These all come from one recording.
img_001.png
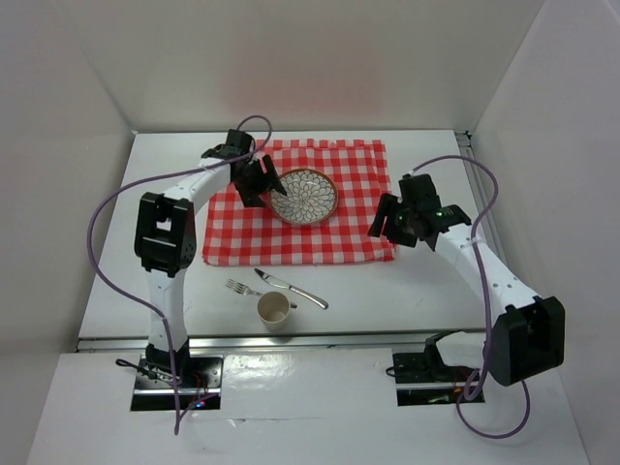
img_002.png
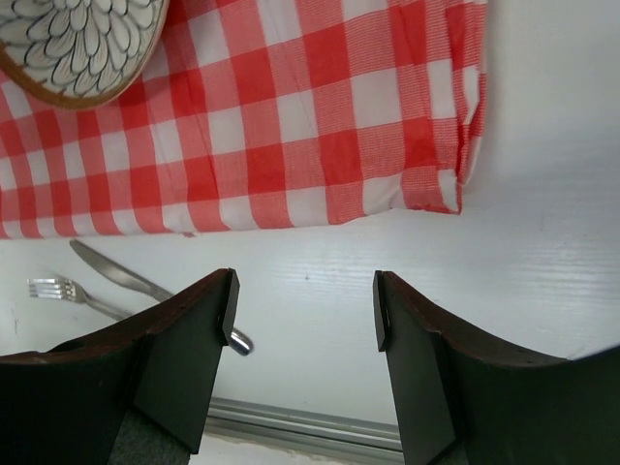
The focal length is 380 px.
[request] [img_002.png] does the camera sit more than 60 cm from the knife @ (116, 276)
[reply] no
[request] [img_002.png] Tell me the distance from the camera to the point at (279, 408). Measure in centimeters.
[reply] From the look of it, the point at (279, 408) is 36.3 cm from the camera.
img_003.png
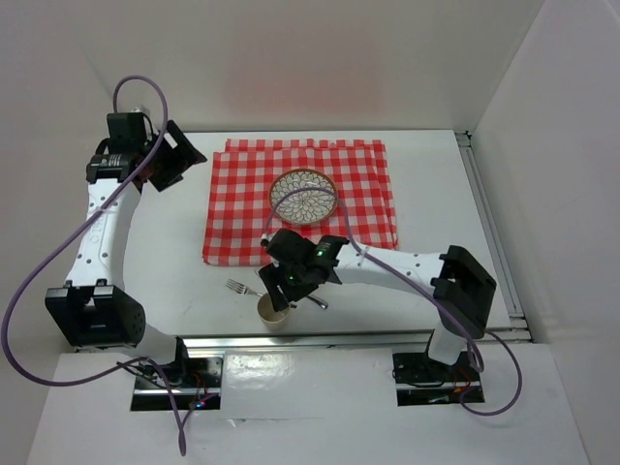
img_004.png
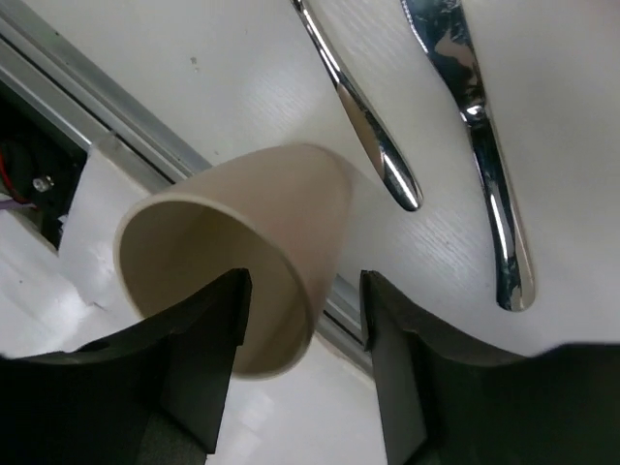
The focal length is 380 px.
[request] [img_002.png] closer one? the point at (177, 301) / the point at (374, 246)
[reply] Of the point at (177, 301) and the point at (374, 246), the lower depth value goes to the point at (177, 301).
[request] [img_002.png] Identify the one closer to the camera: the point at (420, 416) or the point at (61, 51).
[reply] The point at (420, 416) and the point at (61, 51) differ in depth, and the closer of them is the point at (420, 416).
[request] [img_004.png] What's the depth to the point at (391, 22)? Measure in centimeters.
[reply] The z-distance from the camera to the point at (391, 22) is 16.7 cm.
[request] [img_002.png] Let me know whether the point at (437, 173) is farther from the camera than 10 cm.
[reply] yes
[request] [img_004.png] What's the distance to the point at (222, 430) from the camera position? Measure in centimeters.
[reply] The camera depth at the point at (222, 430) is 36.0 cm.
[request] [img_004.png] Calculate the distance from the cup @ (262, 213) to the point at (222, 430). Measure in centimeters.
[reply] The point at (222, 430) lies at a distance from the cup @ (262, 213) of about 32.1 cm.
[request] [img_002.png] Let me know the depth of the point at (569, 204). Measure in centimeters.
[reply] The camera depth at the point at (569, 204) is 22.0 cm.
